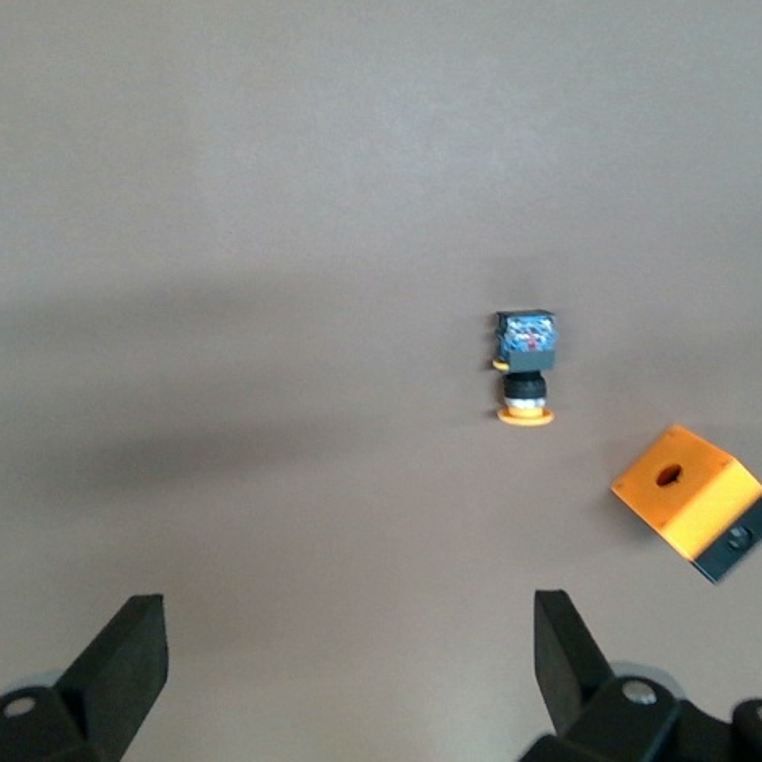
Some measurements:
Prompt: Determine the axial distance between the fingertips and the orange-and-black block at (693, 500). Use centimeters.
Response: 24.2 centimeters

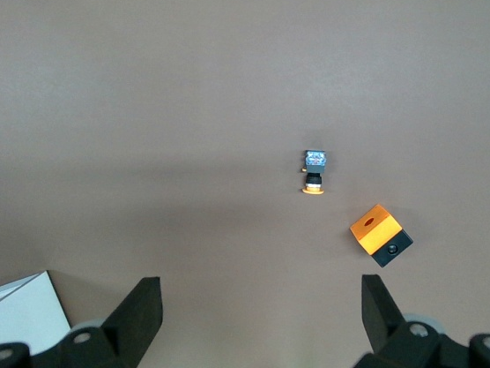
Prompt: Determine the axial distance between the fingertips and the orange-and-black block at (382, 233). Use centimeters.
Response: 39.3 centimeters

